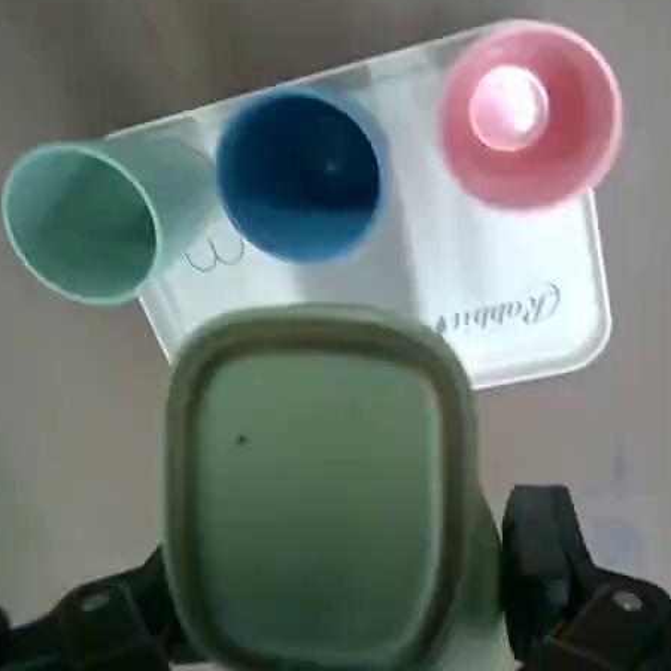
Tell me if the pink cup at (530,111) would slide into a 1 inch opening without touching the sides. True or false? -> False
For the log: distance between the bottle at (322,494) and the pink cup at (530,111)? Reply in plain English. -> Just about 11.5 inches.
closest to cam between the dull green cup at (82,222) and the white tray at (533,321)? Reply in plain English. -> It's the dull green cup.
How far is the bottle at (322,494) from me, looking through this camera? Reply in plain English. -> 3.8 inches or so.
